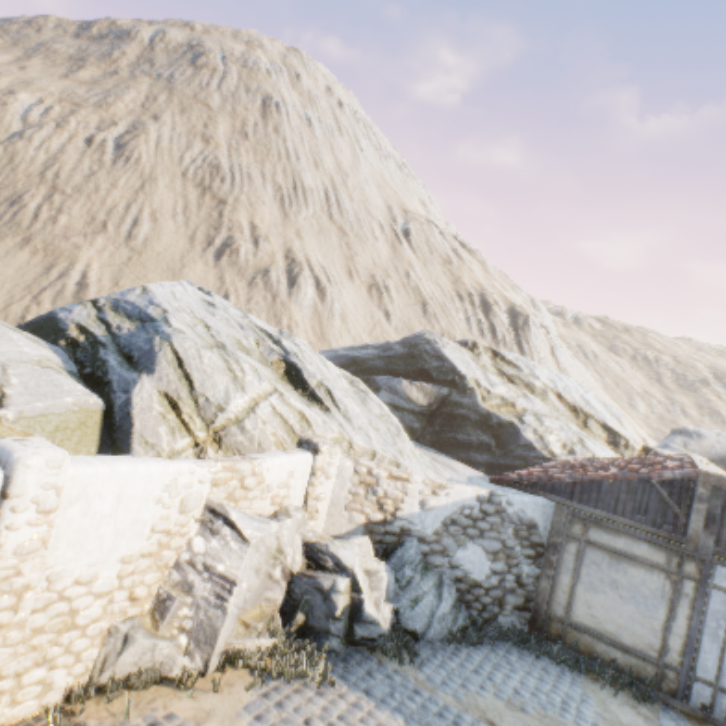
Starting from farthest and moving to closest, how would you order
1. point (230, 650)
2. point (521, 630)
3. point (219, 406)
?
point (521, 630)
point (219, 406)
point (230, 650)

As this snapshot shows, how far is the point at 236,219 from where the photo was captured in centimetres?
4912

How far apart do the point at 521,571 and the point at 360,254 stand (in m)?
45.1

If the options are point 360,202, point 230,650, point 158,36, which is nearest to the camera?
point 230,650

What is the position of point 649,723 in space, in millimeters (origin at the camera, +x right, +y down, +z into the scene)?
(5010, 6327, 11694)

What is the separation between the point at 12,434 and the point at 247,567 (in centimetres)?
429

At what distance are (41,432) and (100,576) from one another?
3314 millimetres

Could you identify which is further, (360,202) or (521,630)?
(360,202)

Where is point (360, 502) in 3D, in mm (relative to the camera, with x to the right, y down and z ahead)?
(-119, 2811, 12538)

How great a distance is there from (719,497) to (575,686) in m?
4.56

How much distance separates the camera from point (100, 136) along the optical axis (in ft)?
164

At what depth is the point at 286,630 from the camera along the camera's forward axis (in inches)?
410

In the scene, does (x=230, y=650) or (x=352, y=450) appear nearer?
(x=230, y=650)

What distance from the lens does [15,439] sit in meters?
6.47

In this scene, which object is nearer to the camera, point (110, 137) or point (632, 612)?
point (632, 612)

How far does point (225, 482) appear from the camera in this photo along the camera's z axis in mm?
9535

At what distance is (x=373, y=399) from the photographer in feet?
63.6

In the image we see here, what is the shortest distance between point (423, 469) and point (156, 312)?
9.23 metres

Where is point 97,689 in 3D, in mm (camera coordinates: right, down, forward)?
(-3455, 4170, 7778)

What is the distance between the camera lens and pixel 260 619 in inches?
406

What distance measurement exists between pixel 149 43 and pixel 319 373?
71895 millimetres

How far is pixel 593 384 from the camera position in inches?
2716

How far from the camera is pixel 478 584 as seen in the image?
44.4ft
